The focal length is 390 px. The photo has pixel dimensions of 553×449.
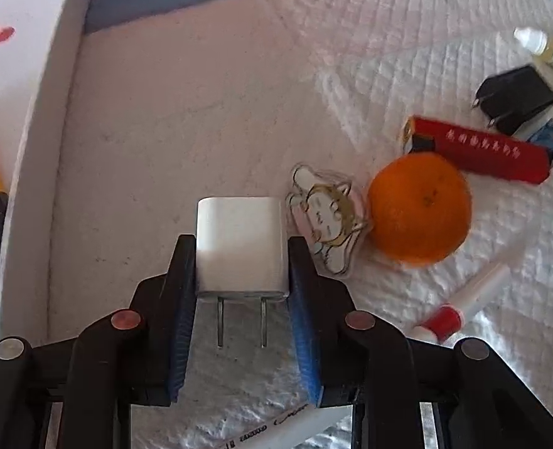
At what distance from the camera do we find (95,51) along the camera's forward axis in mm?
169

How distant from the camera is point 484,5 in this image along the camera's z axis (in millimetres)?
216

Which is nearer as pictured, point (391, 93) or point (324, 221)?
point (324, 221)

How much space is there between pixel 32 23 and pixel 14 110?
0.07 meters

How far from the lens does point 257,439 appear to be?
110 millimetres

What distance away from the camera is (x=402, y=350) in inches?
3.00

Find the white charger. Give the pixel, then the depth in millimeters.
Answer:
(241, 248), 110 millimeters

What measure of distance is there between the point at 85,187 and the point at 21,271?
0.172 feet

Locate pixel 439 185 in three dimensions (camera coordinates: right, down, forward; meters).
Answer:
(0.056, -0.011, 0.124)

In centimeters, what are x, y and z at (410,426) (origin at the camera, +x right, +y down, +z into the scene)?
(2.3, 3.6, 5.8)

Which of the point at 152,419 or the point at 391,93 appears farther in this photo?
the point at 391,93

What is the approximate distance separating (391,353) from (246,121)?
117mm

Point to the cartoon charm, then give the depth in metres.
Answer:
(322, 214), 0.135 metres

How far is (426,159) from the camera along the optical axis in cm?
13.0

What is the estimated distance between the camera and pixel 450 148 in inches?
5.99

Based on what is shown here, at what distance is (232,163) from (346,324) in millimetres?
90

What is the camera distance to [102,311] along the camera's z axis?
0.418 ft

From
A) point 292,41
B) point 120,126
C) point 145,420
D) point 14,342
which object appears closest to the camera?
point 14,342

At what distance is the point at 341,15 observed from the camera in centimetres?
19.3

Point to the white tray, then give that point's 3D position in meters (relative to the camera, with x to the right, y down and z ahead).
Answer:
(43, 123), at (-0.086, -0.035, 0.121)
